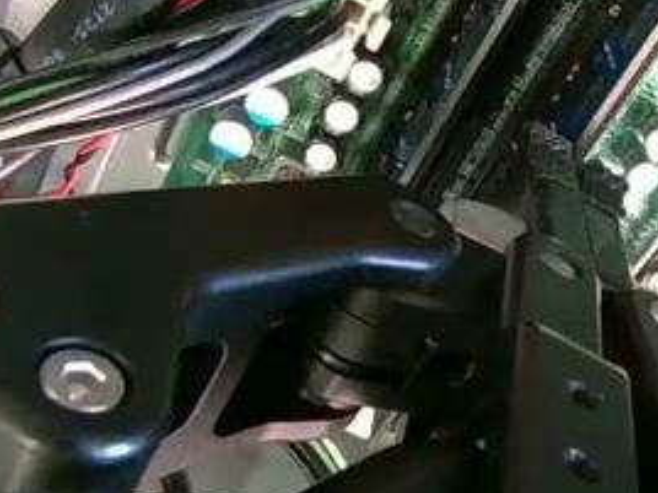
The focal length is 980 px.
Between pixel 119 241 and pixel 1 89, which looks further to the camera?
pixel 1 89

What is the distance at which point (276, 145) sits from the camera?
0.185 metres

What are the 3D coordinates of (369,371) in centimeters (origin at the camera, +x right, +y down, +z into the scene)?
(0.5, 1.4, 11.0)

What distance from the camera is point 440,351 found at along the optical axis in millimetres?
111

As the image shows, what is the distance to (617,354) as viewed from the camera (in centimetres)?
11.5

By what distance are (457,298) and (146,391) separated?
0.047 m

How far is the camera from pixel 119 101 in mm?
123

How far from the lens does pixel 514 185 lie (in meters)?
0.152

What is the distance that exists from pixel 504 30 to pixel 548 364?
0.090 m

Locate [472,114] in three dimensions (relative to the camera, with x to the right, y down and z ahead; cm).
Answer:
(2.6, -2.4, 17.6)

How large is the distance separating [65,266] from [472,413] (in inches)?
1.58

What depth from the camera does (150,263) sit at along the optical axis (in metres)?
0.088

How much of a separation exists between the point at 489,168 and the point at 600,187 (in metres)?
0.030

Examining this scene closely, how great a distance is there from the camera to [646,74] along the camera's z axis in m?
0.172

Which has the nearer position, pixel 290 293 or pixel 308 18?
pixel 290 293

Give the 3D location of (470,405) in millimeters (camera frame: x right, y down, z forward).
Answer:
(14, 16, 97)

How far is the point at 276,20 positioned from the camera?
135 mm

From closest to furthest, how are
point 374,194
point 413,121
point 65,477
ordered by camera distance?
point 65,477 → point 374,194 → point 413,121

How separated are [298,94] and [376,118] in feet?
0.048

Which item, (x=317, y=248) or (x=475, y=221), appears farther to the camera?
(x=475, y=221)

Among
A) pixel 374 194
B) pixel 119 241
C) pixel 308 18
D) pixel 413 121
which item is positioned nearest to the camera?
pixel 119 241

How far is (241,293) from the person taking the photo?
93mm

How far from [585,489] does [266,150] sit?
11.9 centimetres
